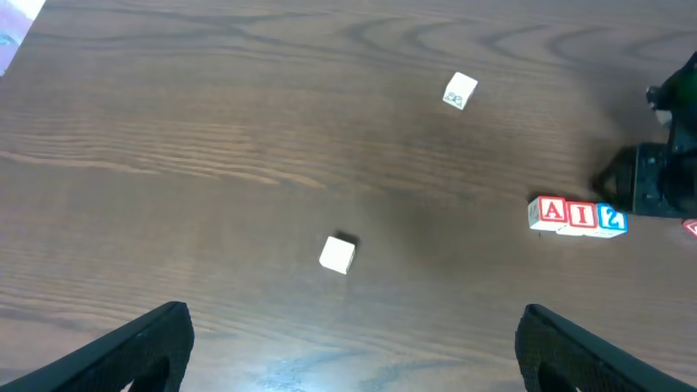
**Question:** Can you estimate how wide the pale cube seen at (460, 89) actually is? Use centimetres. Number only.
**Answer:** 3.3

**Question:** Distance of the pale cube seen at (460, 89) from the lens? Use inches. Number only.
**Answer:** 17.7

